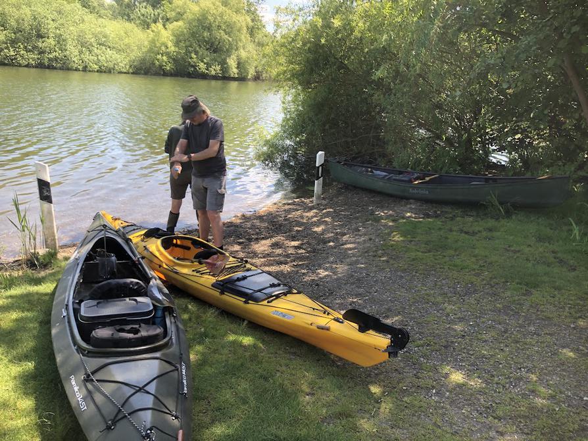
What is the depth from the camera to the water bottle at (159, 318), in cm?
388.1
